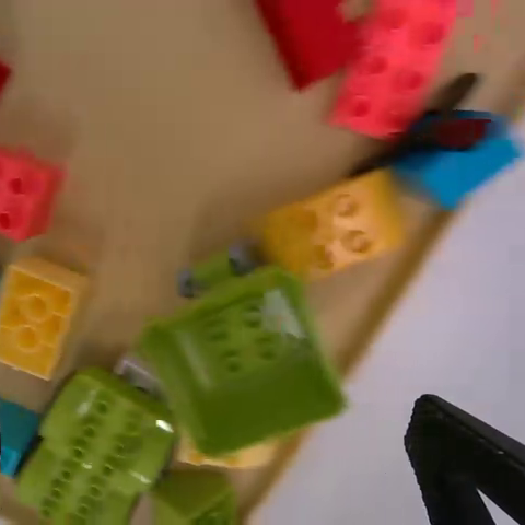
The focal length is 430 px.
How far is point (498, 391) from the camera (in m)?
0.208
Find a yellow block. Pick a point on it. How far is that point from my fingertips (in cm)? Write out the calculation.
Where the fingertips would meet: pixel (205, 421), depth ~ 9.5 cm
Yellow block: pixel (42, 292), depth ~ 19.2 cm
Ahead = object depth - fingertip depth = 19.2 - 9.5 = 9.7 cm
Right of the fingertips ~ -7.3 cm
Down from the fingertips ~ -2.3 cm
Distance = sqrt(ahead**2 + right**2 + down**2) = sqrt(9.7**2 + (-7.3)**2 + (-2.3)**2) = 12.4 cm
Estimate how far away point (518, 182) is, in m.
0.182
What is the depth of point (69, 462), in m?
0.206
